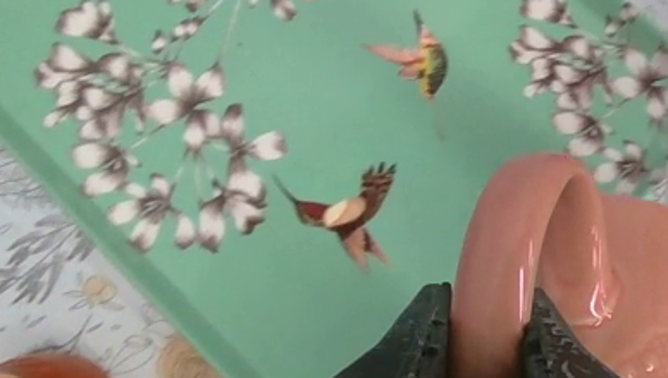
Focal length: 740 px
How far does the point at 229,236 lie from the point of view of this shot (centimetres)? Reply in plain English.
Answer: Relative to the camera, the point at 229,236 sits at a depth of 42.3 cm.
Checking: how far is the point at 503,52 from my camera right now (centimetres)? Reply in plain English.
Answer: The distance between the lens and the point at 503,52 is 43.4 cm.
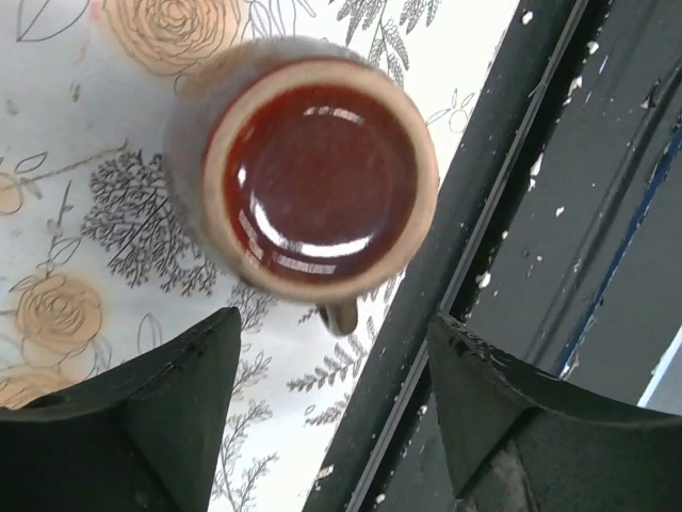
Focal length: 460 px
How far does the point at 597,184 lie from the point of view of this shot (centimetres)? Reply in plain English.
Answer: Relative to the camera, the point at 597,184 sits at a depth of 19.7 cm.
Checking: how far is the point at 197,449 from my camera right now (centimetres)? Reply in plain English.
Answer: The distance between the lens and the point at 197,449 is 10.4 cm.
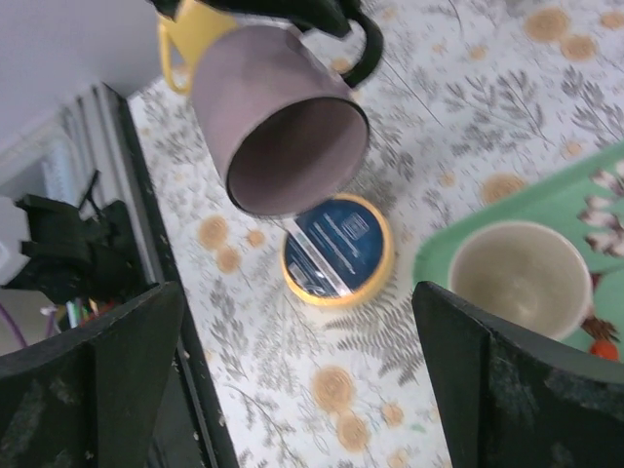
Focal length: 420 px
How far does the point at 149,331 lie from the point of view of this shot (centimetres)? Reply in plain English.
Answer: Relative to the camera, the point at 149,331 sits at a depth of 11.7 cm.
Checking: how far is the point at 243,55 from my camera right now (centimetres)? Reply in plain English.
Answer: The distance between the lens and the point at 243,55 is 22.5 cm.
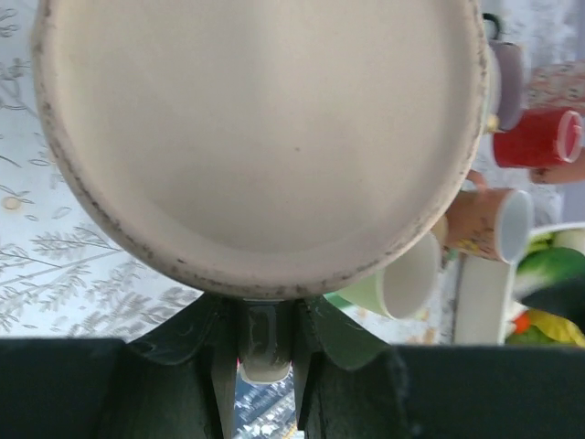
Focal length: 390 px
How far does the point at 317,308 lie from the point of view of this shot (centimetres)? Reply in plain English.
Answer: Relative to the camera, the point at 317,308 sits at a depth of 9.9 cm.
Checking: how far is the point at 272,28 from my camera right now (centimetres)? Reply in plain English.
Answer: The distance between the lens and the point at 272,28 is 9.4 cm.
